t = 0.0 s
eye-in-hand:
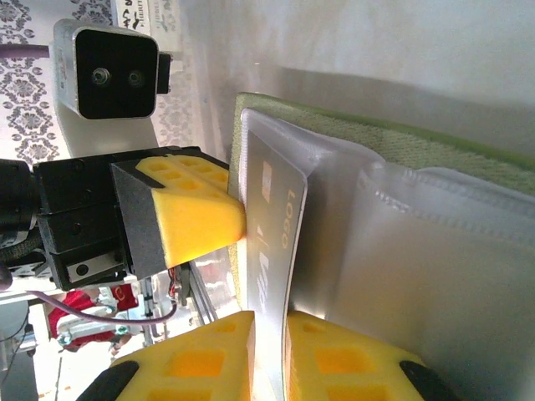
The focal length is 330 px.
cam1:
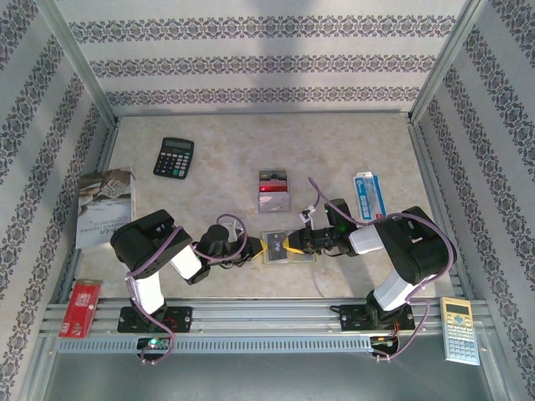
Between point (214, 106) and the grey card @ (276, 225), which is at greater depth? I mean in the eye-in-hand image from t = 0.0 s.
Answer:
point (214, 106)
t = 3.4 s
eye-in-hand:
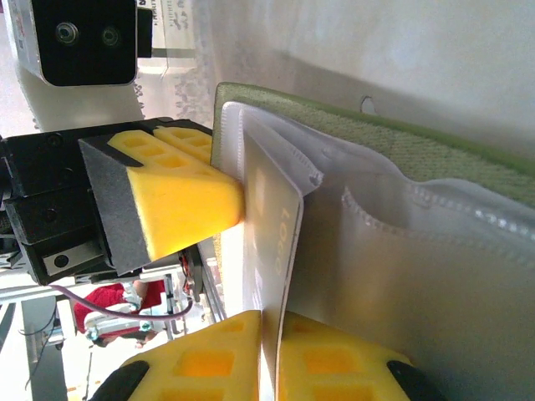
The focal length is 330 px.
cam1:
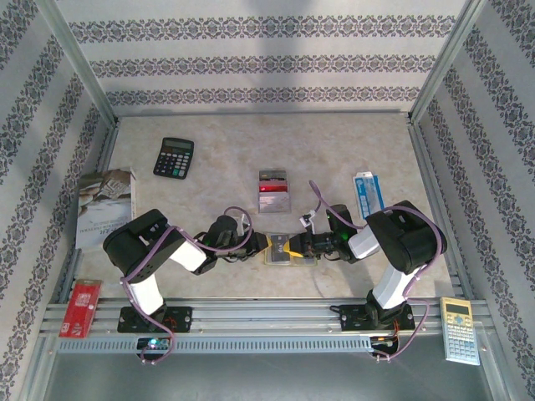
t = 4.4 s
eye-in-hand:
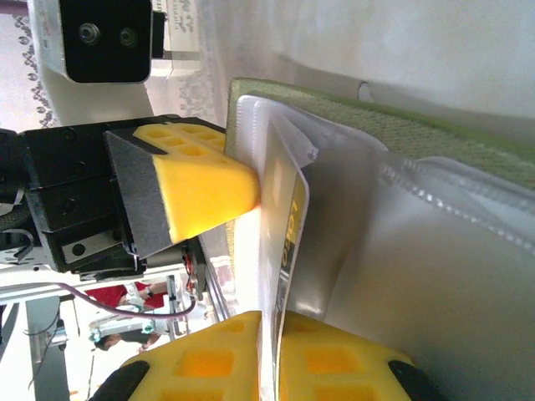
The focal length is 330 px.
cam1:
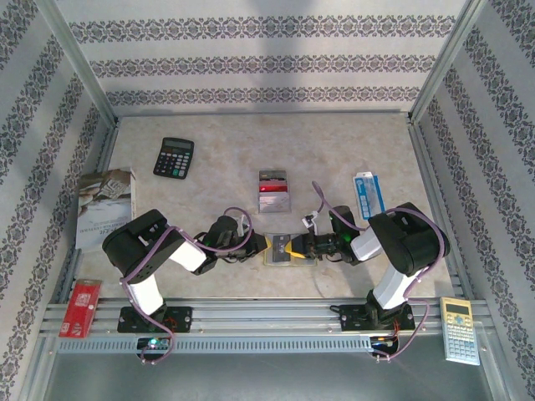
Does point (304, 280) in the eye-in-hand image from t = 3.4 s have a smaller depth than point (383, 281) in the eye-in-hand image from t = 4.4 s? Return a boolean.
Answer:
False
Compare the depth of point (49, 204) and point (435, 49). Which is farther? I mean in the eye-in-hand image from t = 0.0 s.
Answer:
point (49, 204)
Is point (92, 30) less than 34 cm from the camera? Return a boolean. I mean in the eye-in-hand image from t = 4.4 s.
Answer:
True
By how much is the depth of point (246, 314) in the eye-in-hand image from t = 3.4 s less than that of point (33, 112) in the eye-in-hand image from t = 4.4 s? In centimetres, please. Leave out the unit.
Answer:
52.5
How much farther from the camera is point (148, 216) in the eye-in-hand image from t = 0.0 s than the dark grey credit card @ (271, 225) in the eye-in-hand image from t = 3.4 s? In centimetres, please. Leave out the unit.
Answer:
4.2
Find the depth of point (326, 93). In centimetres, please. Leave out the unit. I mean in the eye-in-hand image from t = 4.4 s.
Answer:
9.2
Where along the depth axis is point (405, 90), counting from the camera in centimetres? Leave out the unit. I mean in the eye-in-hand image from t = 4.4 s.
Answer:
6.7
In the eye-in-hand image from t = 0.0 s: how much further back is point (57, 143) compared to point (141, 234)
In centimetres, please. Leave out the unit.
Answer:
48.8
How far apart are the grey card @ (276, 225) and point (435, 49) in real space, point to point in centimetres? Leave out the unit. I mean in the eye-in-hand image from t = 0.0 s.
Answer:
6.3
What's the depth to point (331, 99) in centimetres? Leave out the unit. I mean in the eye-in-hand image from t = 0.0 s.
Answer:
10.3
